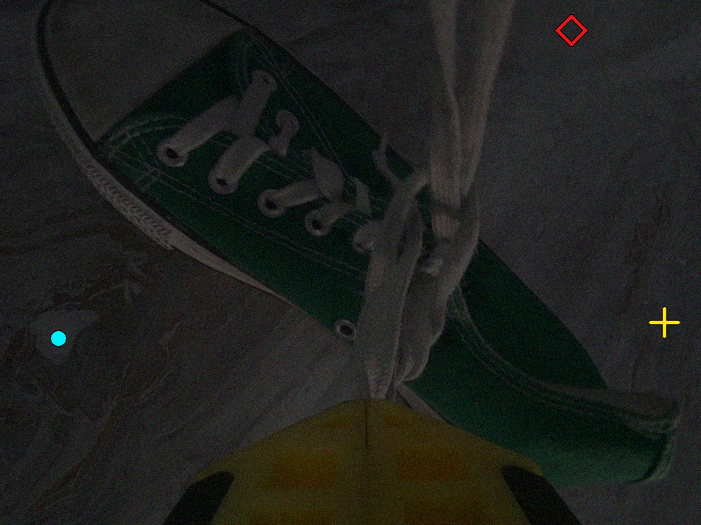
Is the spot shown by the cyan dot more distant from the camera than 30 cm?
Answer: no
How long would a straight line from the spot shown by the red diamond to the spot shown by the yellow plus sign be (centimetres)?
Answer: 16.9
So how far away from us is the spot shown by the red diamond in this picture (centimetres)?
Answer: 24.3
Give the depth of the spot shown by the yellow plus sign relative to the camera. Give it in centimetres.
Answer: 21.5
